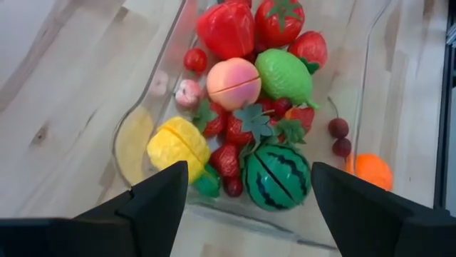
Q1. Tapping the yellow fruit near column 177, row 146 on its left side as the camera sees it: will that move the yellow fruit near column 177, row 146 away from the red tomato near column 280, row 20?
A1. no

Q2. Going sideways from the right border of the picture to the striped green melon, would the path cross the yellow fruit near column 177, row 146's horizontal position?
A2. no

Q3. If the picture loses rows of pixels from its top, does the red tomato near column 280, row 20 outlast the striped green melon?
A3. no

